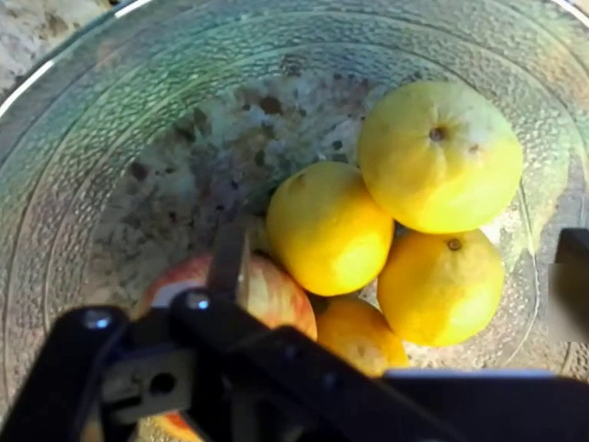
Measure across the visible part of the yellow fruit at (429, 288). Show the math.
Actual size ~ 5.7 cm
Opposite edges: (376, 288), (503, 288)
Size in pixels = 503 - 376 = 127 px
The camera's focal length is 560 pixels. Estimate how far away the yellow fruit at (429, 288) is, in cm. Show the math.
Distance = focal length * actual size / size in pixels = 560 * 5.7 / 127 = 25.1 cm
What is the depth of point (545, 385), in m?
0.095
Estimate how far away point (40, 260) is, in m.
0.223
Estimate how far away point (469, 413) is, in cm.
8.8
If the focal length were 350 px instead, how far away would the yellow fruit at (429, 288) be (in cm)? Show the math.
Distance = focal length * actual size / size in pixels = 350 * 5.7 / 127 = 15.7 cm
